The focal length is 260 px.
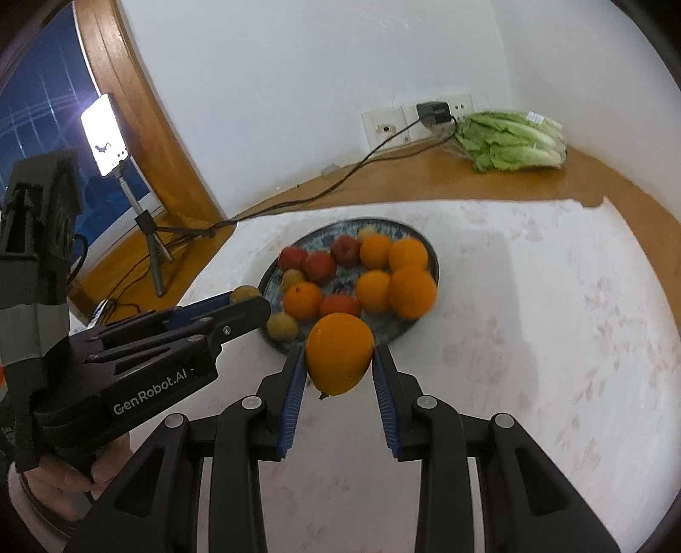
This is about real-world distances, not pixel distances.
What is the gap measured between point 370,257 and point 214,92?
1.358 ft

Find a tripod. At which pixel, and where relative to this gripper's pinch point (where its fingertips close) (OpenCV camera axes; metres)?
[149, 243], offset (-0.349, -0.114, 0.252)

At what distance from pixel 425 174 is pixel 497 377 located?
32.7 cm

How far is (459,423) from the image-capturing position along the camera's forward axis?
0.213ft

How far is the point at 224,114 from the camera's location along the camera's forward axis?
365 mm

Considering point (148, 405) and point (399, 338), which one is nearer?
point (148, 405)

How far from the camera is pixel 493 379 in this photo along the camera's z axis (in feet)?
0.49

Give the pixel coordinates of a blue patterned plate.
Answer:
(426, 247)

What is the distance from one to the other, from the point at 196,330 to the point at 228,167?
437mm

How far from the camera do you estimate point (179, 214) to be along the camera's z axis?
44.3 cm

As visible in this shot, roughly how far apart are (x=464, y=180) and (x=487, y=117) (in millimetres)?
143

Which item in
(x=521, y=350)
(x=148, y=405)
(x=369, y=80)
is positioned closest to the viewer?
(x=148, y=405)

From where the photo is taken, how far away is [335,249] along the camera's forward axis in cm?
24.7

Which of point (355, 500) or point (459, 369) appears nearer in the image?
point (355, 500)

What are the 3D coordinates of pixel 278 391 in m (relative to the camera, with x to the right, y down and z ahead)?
(-0.022, 0.037, 0.084)

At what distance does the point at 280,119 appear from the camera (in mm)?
403

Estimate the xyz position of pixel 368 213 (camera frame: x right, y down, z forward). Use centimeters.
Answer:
(3.5, -9.3, 33.1)

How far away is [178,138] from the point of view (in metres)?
0.36

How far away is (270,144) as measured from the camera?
430 millimetres
